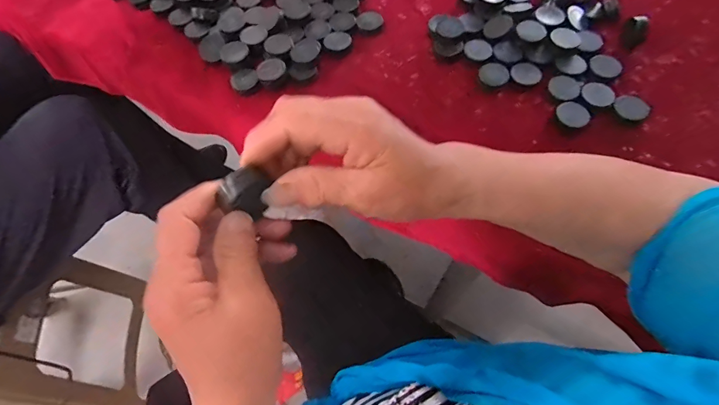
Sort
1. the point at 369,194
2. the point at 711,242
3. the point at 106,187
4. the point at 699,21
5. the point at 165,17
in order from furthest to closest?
the point at 106,187, the point at 165,17, the point at 699,21, the point at 711,242, the point at 369,194

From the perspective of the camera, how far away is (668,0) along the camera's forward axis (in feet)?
1.487

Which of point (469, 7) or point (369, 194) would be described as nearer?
point (369, 194)

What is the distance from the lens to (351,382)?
1.388 ft

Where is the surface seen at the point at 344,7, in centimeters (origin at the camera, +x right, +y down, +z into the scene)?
(-1.9, -24.7, 49.9)

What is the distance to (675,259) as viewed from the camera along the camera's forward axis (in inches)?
10.70

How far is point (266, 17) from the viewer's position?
0.493 metres

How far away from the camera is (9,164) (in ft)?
1.623

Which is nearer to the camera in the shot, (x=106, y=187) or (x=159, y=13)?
(x=159, y=13)

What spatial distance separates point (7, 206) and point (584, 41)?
2.421 ft

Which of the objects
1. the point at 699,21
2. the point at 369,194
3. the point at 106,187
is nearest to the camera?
the point at 369,194

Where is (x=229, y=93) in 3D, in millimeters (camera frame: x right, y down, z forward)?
(-151, -126, 454)

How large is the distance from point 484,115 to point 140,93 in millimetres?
439

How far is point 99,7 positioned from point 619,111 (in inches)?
26.40

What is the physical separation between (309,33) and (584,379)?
43.8 centimetres

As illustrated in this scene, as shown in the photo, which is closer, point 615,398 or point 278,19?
point 615,398

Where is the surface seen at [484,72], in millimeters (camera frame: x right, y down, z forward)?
(141, -147, 448)

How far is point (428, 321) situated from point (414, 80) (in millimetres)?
290

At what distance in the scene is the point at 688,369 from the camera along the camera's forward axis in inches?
8.56

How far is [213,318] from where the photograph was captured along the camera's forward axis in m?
0.191

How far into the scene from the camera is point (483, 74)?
44.8 cm

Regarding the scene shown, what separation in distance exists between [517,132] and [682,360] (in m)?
0.247

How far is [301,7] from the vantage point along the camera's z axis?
0.489 metres
